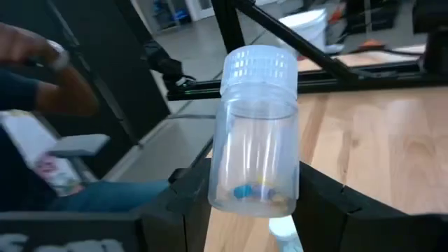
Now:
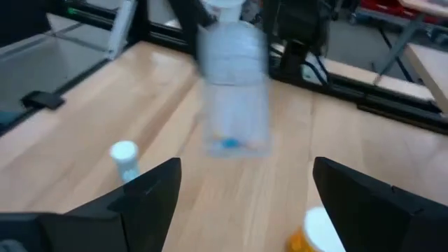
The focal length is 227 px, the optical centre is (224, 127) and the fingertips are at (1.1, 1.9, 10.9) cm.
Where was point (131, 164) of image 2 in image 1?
[293, 240]
